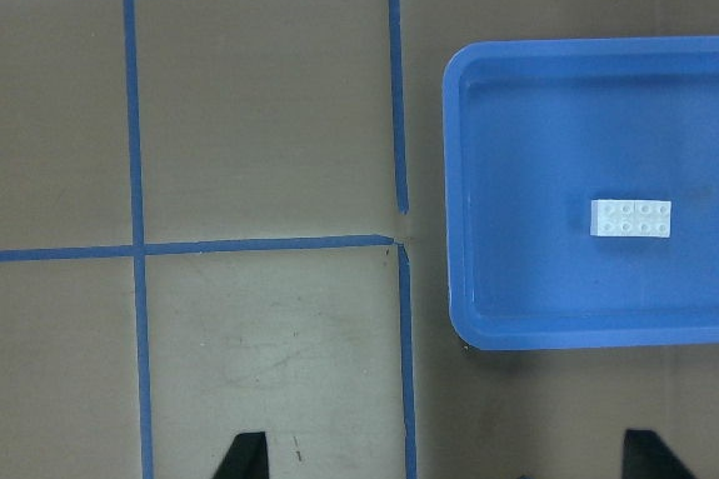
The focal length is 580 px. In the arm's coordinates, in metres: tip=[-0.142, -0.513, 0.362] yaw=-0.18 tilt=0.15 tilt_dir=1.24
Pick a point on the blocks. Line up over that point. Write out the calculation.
Blocks: pixel (632, 218)
Going straight down, the gripper lands at: (412, 303)
Offset right in the image ≈ 0.194 m
Offset up in the image ≈ 0.073 m
Image right, in the arm's axes = (cos(yaw), sin(yaw)) = (cos(-0.18), sin(-0.18)) = (0.984, -0.179)
Image up, in the arm's axes = (-sin(yaw), cos(yaw)) = (0.179, 0.984)
Move = offset right × image right + offset up × image up = 0.194 × (0.984, -0.179) + 0.073 × (0.179, 0.984) = (0.204, 0.037) m
Target = tip + move = (-0.142, -0.513) + (0.204, 0.037) = (0.062, -0.476) m
Length of the move = √(0.204² + 0.037²) = 0.207 m
Already lined up (within 0.02 m)? 0.207 ≥ 0.02, so no
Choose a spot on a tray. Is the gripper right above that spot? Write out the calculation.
Tray: pixel (600, 337)
Going straight down, the gripper lands at: (412, 303)
Offset right in the image ≈ 0.161 m
Offset up in the image ≈ -0.030 m
Image right, in the arm's axes = (cos(yaw), sin(yaw)) = (cos(-0.18), sin(-0.18)) = (0.984, -0.179)
Image up, in the arm's axes = (-sin(yaw), cos(yaw)) = (0.179, 0.984)
Move = offset right × image right + offset up × image up = 0.161 × (0.984, -0.179) + (-0.030) × (0.179, 0.984) = (0.153, -0.058) m
Target = tip + move = (-0.142, -0.513) + (0.153, -0.058) = (0.011, -0.571) m
Length of the move = √(0.153² + (-0.058)²) = 0.164 m
Lined up (within 0.02 m)? 0.164 ≥ 0.02, so no
